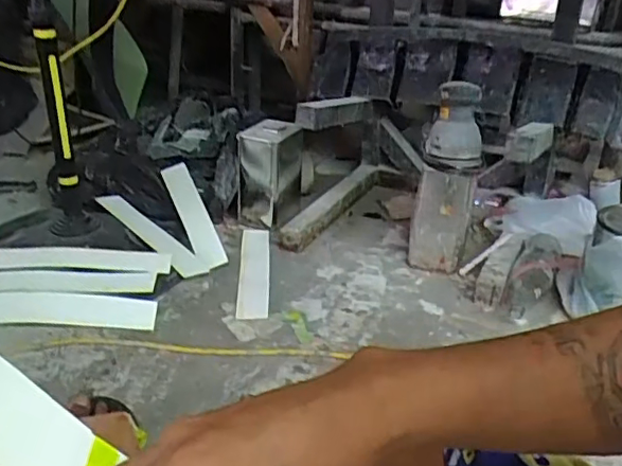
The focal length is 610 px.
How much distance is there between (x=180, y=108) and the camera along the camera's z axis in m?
1.75

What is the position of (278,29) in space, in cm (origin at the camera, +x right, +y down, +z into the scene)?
(-10.5, -65.5, 195.6)

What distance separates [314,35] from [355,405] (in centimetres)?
167.1

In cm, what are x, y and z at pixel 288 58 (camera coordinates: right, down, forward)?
(-7.7, -60.3, 210.6)

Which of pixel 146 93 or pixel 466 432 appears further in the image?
pixel 146 93

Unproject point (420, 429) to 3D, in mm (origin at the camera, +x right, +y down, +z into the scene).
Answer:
(49, 88, 273)

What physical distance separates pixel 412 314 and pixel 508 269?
0.721 ft

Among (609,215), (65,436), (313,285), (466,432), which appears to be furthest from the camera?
(313,285)

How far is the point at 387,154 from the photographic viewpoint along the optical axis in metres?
1.73

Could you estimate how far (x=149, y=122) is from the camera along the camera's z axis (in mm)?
1734

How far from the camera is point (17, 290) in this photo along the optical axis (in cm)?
114.1

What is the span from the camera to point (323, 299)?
1221 mm

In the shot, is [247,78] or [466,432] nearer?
[466,432]

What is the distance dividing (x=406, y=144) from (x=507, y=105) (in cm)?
39.2

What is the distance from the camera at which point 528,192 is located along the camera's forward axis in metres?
1.54

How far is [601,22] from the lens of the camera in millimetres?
1546

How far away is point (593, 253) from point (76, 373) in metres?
0.92

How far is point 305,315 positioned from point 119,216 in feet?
1.72

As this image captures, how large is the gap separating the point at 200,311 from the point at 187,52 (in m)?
1.56

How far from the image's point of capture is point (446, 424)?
28.0 cm

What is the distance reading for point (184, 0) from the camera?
2.01 metres

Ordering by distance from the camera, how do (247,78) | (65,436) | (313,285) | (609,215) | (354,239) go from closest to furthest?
(65,436), (609,215), (313,285), (354,239), (247,78)

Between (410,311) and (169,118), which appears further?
(169,118)
